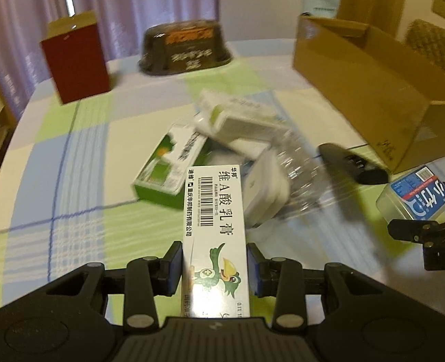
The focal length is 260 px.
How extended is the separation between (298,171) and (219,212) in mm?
106

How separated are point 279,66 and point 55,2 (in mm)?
1226

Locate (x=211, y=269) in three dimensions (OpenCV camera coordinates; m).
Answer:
(-0.006, 0.048, 0.134)

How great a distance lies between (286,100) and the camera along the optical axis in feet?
1.390

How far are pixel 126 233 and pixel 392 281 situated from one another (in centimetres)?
29.1

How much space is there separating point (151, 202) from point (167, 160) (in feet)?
0.165

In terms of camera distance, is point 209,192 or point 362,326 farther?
point 209,192

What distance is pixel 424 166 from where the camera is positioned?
0.681ft

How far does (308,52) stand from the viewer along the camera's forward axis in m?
0.434

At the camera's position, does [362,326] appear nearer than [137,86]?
Yes

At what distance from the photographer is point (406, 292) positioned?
203mm

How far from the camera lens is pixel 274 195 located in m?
0.220

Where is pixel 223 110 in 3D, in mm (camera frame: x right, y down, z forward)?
(2, -77, 275)

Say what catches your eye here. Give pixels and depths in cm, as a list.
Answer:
- ointment carton (215,238): 14.5 cm

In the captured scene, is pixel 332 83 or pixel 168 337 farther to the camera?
pixel 332 83

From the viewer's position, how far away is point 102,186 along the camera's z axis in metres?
0.293

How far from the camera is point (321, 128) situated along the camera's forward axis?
0.376m

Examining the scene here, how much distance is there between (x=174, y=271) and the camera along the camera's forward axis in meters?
0.115
